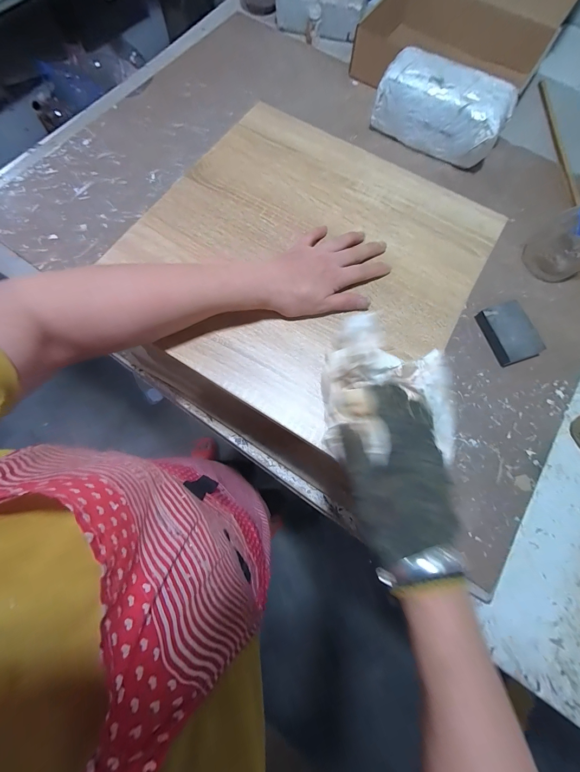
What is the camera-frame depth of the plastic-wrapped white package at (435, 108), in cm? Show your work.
Edge pixels: (379, 82), (500, 132)
True size parallel to the image plane ≈ 26.1 cm
Size in the image = √((500 - 379)² + (132 - 82)²) = 131 px
Focal length ≈ 300 px
Distance from the camera = focal length · true size / size in the image = 300 · 26.1 / 131 = 59.8 cm
